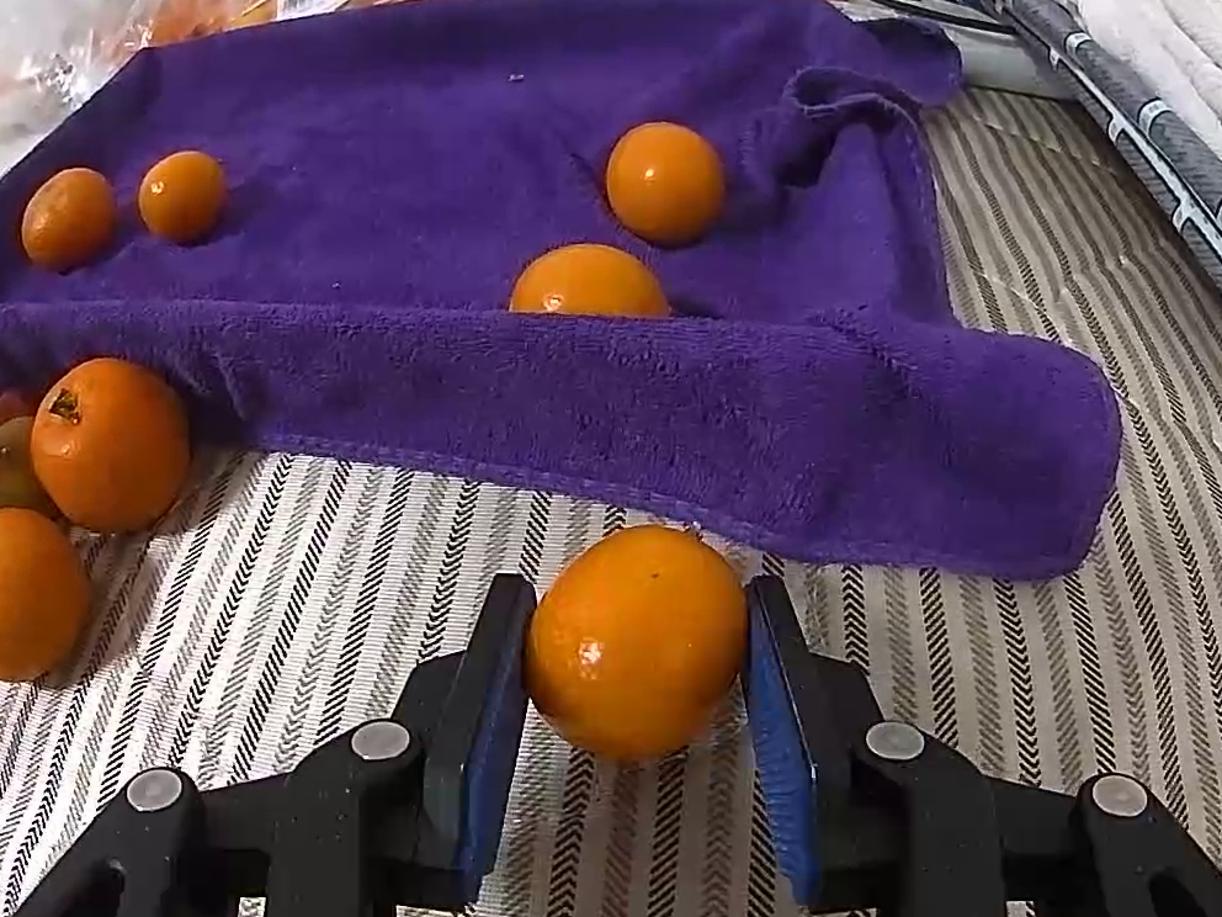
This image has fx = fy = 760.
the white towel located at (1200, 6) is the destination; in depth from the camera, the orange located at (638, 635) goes farther
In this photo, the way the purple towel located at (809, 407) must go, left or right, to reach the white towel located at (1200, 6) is right.
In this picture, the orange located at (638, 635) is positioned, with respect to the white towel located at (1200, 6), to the left.
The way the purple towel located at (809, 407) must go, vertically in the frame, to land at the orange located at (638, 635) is down.
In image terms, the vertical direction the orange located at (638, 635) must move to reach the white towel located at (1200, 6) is up.
